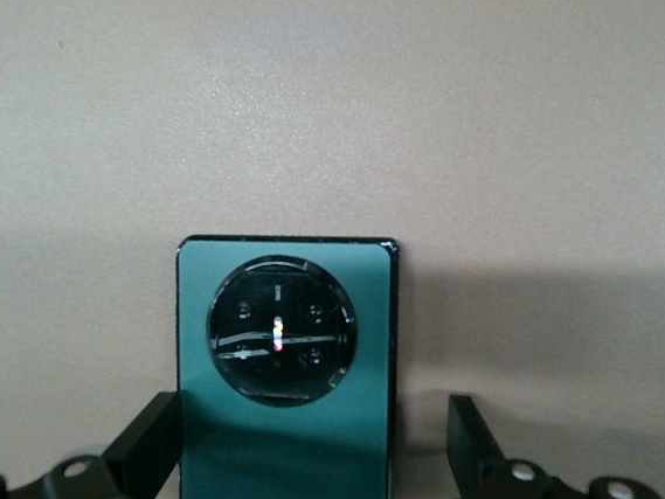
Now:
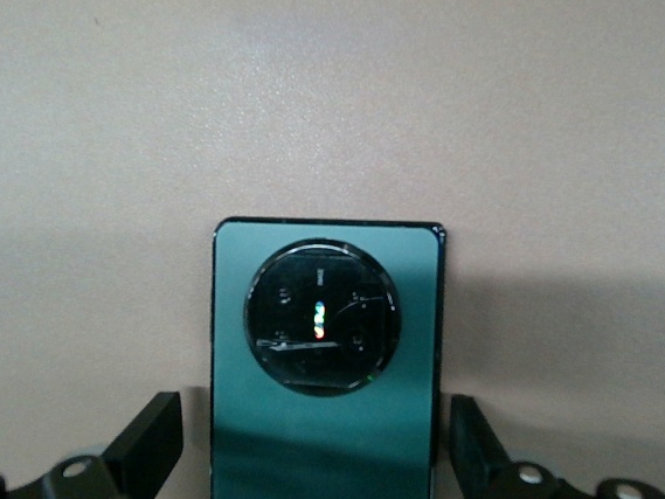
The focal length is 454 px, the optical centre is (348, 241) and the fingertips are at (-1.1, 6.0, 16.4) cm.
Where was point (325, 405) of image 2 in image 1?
[286, 414]
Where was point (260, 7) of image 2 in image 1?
[218, 30]
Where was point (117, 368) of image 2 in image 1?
[92, 377]
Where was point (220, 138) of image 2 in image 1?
[183, 157]
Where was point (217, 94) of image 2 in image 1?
[180, 114]
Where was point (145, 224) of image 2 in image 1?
[113, 242]
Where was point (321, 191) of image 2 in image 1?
[281, 207]
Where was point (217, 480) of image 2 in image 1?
[186, 481]
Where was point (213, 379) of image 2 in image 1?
[179, 390]
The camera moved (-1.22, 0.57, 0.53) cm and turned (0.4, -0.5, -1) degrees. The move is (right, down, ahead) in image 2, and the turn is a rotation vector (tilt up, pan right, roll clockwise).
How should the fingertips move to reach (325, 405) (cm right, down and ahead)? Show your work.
Same point in image 1: (286, 414)
Lens distortion: small
With the camera's turn undone = (286, 414) rotated by (-0.4, 0.5, 1) degrees = (287, 416)
Shift in x = 287 - 325 = -38 px
Pixels from centre = 287 - 348 = -61 px
Depth = (focal length * move right - pixels from centre * move ahead) / shift = (454 * (-1.22) - (-61) * 0.53) / (-38) = (-553.88 - (-32.33)) / (-38) = -521.55 / (-38) = 13.7 cm
Right of the camera = (x - centre x) * depth / focal length = (325 - 348) * 13.7 / 454 = -0.7 cm
Down from the camera = (y - centre y) * depth / focal length = (405 - 241) * 13.7 / 454 = 4.9 cm
From the fingertips = (right, down, depth) - fingertips = (-0.7, 4.9, 13.7) - (-1.1, 6.0, 16.4) = (0.4, -1.1, -2.7) cm
Between the fingers? maybe
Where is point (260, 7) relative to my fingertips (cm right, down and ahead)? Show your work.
Same point in image 1: (218, 30)
Lens distortion: small
With the camera's turn undone = (218, 30) rotated by (-0.4, 0.5, 1) degrees = (226, 32)
Shift in x = 226 - 260 = -34 px
Pixels from centre = 226 - 348 = -122 px
Depth = (focal length * move right - pixels from centre * move ahead) / shift = (454 * (-1.22) - (-122) * 0.53) / (-34) = (-553.88 - (-64.66)) / (-34) = -489.22 / (-34) = 14.4 cm
Right of the camera = (x - centre x) * depth / focal length = (260 - 348) * 14.4 / 454 = -2.8 cm
Down from the camera = (y - centre y) * depth / focal length = (7 - 241) * 14.4 / 454 = -7.4 cm
From the fingertips = (right, down, depth) - fingertips = (-2.8, -7.4, 14.4) - (-1.1, 6.0, 16.4) = (-1.7, -13.4, -2.0) cm
Between the fingers? no
